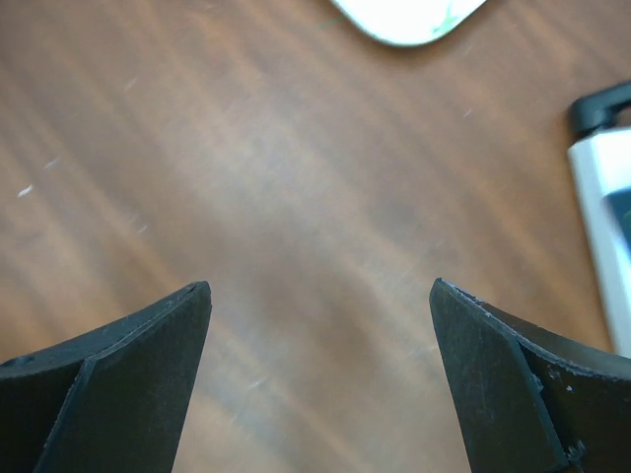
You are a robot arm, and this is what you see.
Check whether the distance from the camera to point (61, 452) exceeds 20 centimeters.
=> No
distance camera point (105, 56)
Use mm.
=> About 273 millimeters
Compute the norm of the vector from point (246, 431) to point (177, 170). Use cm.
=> About 17.9 centimeters
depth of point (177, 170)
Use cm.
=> About 26.5 centimeters
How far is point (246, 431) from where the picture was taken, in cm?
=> About 25.0 centimeters
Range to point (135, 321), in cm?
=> About 10.0 centimeters
